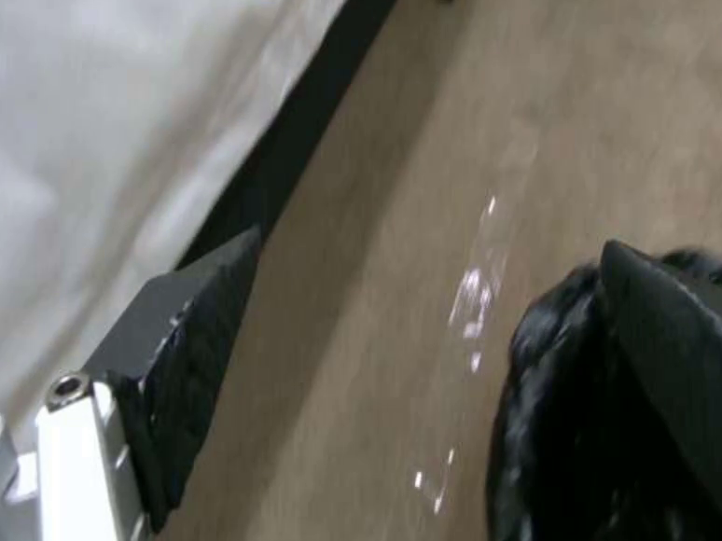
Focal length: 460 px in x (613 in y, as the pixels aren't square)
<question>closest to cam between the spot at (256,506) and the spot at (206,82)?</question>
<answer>The spot at (206,82)</answer>
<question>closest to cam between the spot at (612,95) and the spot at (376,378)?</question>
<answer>The spot at (376,378)</answer>
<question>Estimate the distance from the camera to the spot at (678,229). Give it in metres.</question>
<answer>0.600 m</answer>
